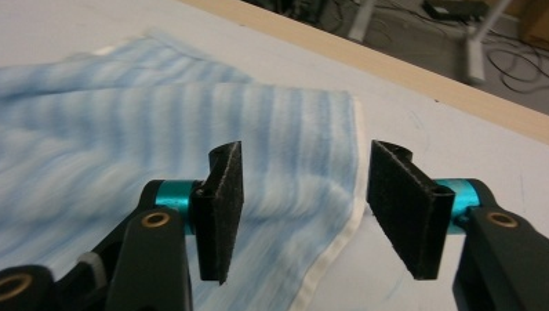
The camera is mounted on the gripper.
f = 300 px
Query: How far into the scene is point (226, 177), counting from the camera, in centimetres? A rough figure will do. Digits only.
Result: 8
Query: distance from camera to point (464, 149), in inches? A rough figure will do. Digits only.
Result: 9
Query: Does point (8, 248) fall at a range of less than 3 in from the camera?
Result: no
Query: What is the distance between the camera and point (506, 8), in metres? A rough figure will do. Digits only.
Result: 1.85
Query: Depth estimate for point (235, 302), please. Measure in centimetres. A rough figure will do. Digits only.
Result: 15
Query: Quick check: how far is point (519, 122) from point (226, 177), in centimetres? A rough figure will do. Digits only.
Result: 30
